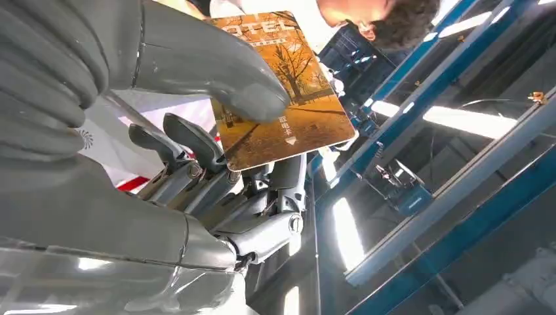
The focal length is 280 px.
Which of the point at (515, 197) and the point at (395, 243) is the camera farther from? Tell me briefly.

My answer is the point at (395, 243).

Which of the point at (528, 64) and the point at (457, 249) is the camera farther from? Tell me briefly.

My answer is the point at (528, 64).

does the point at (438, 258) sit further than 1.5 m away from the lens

Yep

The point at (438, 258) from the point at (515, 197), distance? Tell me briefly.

It comes to 0.62 m.

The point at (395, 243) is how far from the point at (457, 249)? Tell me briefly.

The distance is about 0.52 m.

